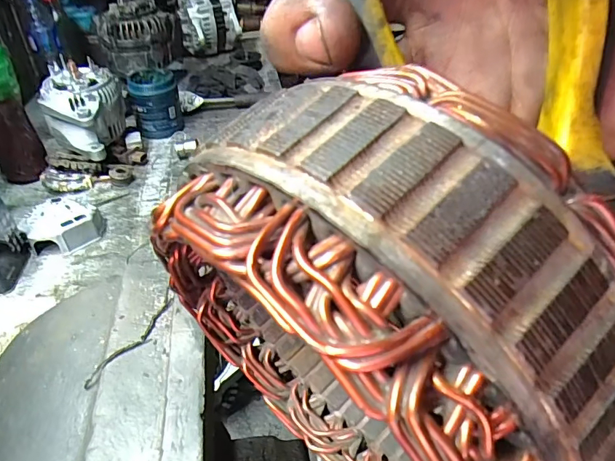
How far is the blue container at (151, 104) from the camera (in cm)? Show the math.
Edge pixels: (149, 69), (161, 139)
Actual size ≈ 13.9 cm
Apparent size = √((161 - 149)² + (139 - 69)²) = 71 px
Focal length ≈ 450 px
Distance from the camera = focal length · actual size / apparent size = 450 · 13.9 / 71 = 88.1 cm
